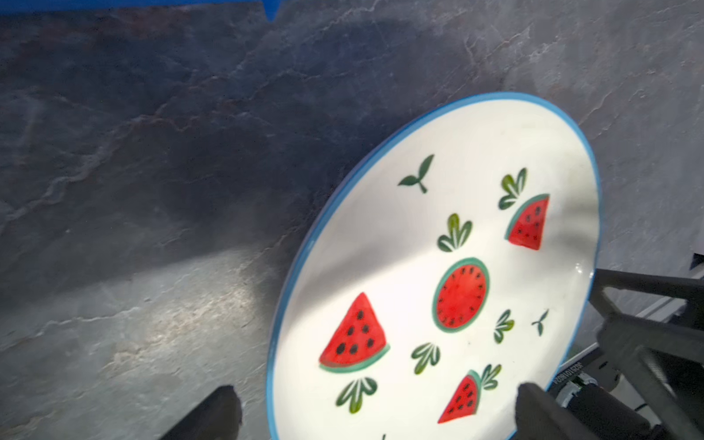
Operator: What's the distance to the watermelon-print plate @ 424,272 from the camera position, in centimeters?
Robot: 15.6 centimeters.
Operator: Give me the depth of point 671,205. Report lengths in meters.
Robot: 0.304 meters.
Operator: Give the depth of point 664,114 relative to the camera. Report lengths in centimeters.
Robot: 25.8 centimeters.
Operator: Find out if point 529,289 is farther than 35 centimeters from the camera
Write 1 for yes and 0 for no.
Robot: 0
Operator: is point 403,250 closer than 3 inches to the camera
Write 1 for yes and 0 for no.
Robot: 0
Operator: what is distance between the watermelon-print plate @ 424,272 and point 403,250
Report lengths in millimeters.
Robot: 21 millimeters.
